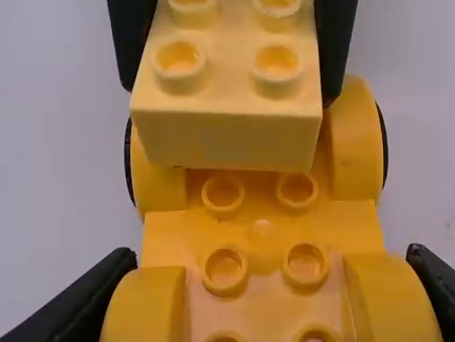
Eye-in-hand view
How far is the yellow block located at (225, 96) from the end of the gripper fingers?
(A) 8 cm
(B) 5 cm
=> B
